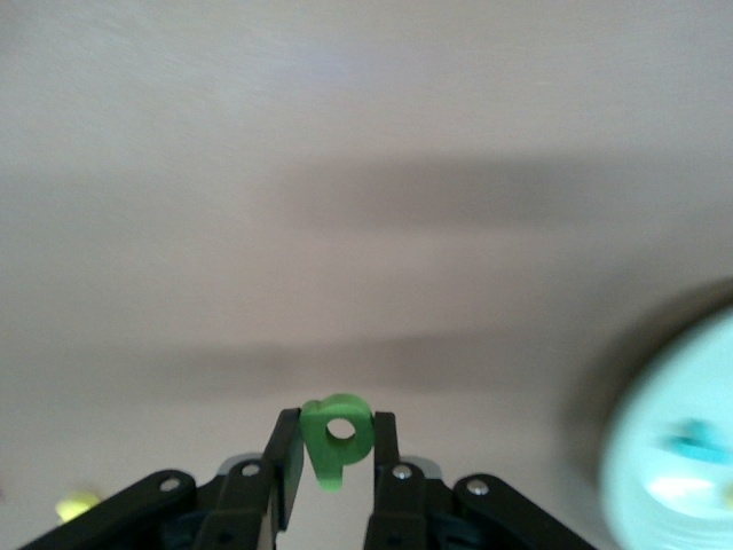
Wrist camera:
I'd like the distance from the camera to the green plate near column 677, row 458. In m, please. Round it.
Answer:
Its depth is about 0.25 m.
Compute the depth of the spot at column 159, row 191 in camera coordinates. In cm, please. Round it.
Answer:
The depth is 20 cm.
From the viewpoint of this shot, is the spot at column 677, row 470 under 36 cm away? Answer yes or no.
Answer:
Yes.
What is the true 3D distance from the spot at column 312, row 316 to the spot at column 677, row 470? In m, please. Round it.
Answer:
That's roughly 0.23 m.
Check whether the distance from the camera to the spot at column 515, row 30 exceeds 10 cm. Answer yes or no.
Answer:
Yes.
